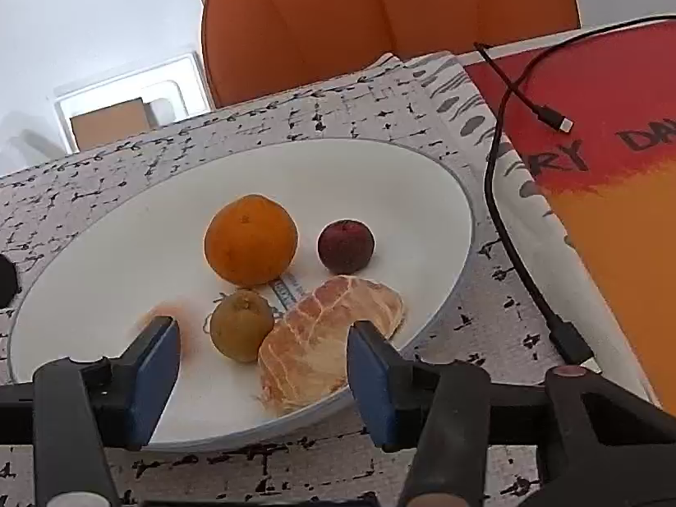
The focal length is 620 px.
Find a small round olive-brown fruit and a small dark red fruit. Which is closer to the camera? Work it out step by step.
Small round olive-brown fruit: at (244, 319), depth ≈ 24.0 cm
Small dark red fruit: at (345, 245), depth ≈ 26.9 cm
Compare the depths: 24.0 < 26.9
Closer: small round olive-brown fruit
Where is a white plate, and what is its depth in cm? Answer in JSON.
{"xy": [140, 256], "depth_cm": 31.8}
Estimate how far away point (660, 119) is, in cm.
31.8
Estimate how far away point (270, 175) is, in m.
0.334
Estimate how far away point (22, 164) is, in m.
1.708
